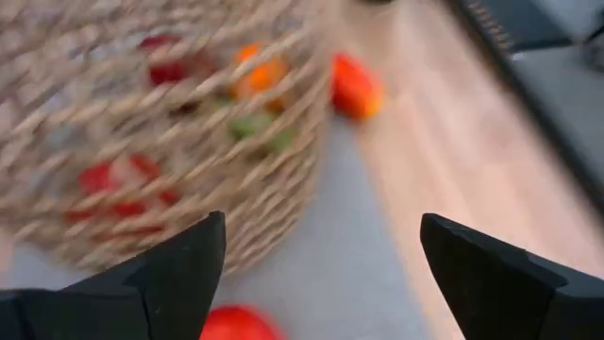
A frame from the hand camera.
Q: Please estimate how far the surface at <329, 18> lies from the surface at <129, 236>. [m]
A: 0.436 meters
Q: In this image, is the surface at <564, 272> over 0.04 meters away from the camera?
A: yes
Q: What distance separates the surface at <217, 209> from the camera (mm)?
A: 194 millimeters
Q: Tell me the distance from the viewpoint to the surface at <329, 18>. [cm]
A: 48.1 centimeters
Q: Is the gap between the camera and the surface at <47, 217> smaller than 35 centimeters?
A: yes
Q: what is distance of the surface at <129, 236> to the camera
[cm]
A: 18.6 centimeters
